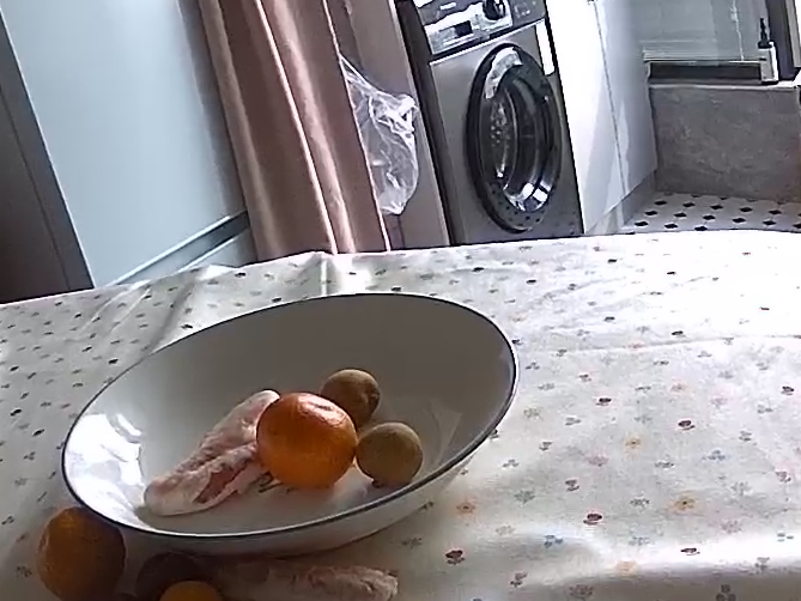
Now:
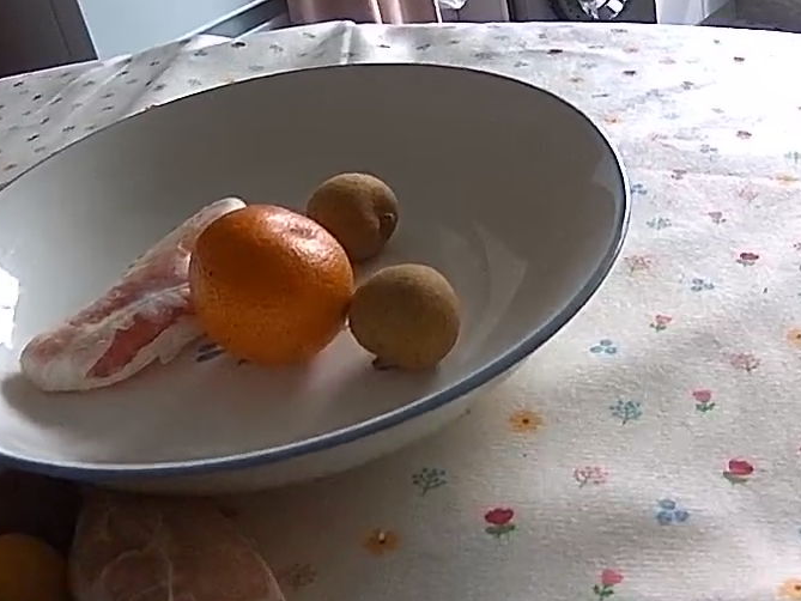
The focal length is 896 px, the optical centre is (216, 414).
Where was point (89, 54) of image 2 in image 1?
[86, 274]
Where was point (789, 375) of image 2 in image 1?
[625, 464]
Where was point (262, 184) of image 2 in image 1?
[287, 380]
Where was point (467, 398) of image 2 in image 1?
[428, 488]
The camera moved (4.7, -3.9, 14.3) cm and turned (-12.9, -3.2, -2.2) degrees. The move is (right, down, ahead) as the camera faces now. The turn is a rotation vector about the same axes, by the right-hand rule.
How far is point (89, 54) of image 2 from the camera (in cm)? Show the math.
In image 1: (86, 274)
Lens distortion: too large to triangulate
Depth by eye: about 102.7 cm
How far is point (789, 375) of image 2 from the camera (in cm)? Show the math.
In image 1: (625, 464)
Lens distortion: too large to triangulate
Depth by eye: about 18.9 cm
